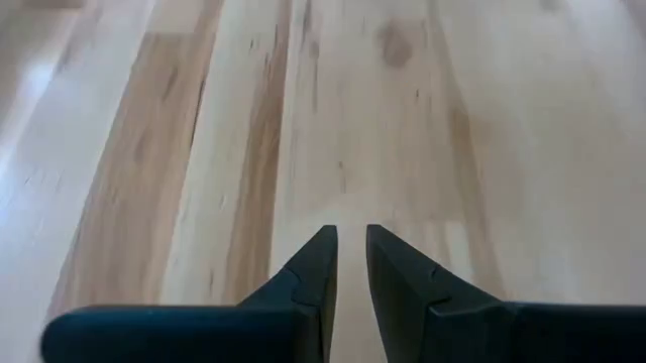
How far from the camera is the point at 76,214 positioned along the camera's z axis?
14.7cm

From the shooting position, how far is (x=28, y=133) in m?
0.165

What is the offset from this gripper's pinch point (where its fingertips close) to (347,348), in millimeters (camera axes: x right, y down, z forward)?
(-1, 45, 17)

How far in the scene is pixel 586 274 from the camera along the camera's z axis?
0.460 ft

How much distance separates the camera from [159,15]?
0.666 ft

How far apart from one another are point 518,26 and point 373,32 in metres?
0.093

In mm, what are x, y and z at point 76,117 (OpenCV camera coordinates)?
(-130, -35, 169)

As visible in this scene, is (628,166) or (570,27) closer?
(628,166)

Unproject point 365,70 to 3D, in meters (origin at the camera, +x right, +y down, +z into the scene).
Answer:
(0.023, -0.066, 0.187)

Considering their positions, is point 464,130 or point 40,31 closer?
point 464,130

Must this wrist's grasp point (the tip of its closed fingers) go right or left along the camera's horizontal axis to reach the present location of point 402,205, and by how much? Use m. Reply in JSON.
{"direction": "right", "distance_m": 0.026}

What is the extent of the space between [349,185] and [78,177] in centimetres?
13.0

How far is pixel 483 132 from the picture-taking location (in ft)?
0.559

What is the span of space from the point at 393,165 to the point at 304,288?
10.8 centimetres

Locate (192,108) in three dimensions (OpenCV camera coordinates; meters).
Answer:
(-0.071, -0.041, 0.173)

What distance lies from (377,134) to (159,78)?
0.408 ft

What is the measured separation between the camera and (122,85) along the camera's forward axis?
0.588 feet

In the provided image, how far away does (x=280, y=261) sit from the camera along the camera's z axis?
0.140 m

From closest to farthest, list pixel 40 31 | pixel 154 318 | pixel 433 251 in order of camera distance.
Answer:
pixel 154 318 → pixel 433 251 → pixel 40 31

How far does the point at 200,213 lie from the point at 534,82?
0.195 m

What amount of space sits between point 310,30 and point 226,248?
139mm

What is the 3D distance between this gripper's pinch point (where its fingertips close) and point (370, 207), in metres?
0.044

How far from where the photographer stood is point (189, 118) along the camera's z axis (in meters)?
0.171

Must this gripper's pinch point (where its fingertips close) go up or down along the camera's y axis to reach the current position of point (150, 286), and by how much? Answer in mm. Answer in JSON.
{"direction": "down", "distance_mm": 23}

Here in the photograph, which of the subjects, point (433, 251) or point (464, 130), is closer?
point (433, 251)

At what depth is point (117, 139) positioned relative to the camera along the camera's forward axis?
6.47 inches

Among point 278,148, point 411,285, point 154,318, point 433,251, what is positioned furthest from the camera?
point 278,148
